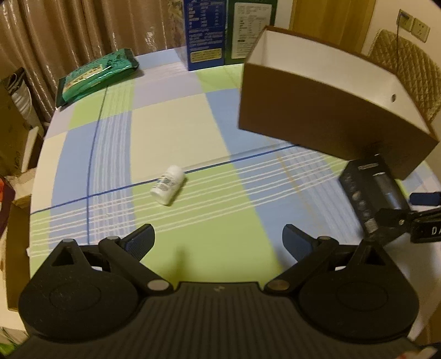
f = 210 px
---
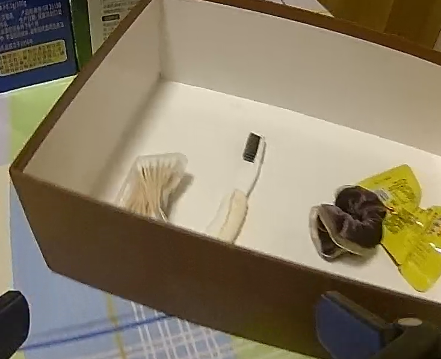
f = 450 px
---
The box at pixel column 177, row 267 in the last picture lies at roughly twenty-five centimetres from the camera.
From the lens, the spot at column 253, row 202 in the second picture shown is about thirty-eight centimetres away.
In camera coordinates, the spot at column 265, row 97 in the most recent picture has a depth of forty-five centimetres.
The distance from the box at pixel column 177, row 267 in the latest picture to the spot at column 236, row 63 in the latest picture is twenty-five centimetres.
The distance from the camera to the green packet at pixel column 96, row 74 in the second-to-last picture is thirty-seven centimetres.
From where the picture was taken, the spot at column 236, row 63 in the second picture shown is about forty-three centimetres away.
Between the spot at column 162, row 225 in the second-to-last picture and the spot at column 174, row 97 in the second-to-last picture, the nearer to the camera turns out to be the spot at column 162, row 225 in the second-to-last picture.
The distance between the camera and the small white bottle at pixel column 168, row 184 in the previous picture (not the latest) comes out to twenty-four centimetres.
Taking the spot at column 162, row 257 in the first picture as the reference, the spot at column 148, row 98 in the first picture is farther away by sixteen centimetres.
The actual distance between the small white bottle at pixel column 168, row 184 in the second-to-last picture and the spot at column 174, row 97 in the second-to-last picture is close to twenty-one centimetres.
